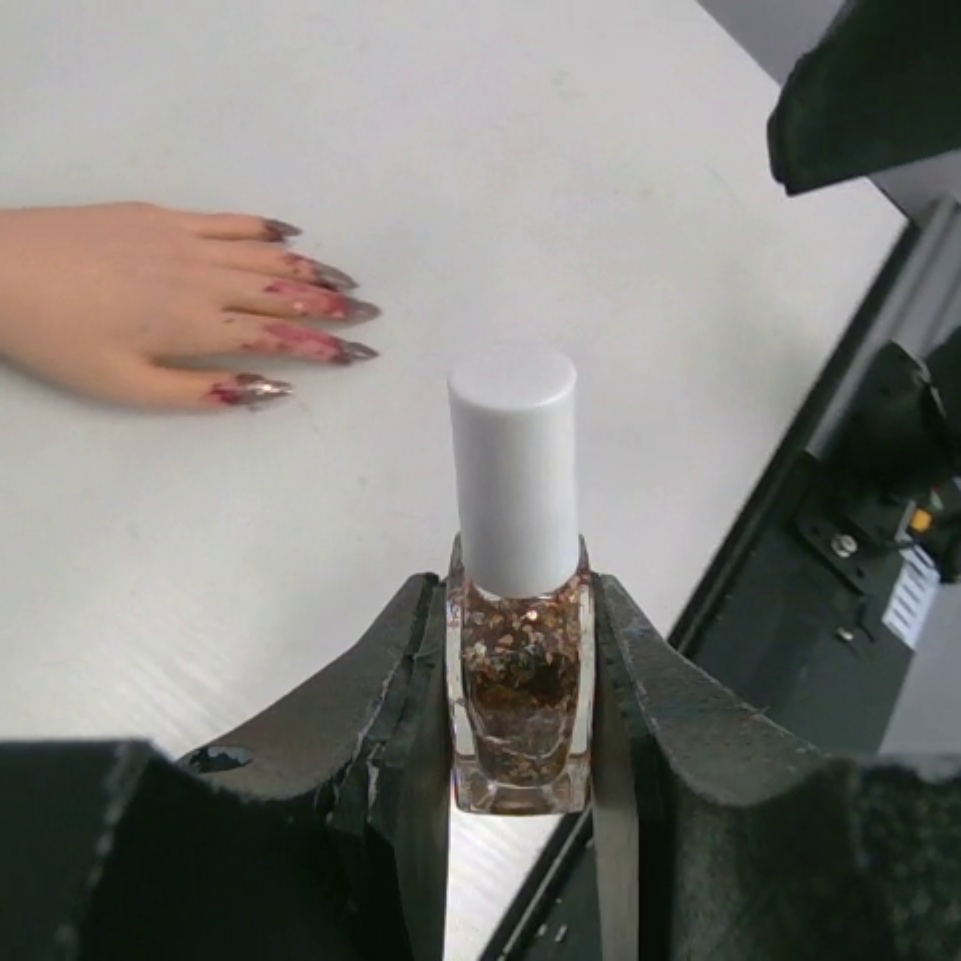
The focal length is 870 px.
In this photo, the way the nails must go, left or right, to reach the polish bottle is right.
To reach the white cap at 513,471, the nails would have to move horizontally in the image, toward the right.
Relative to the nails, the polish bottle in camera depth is closer.
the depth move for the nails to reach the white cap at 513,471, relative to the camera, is closer
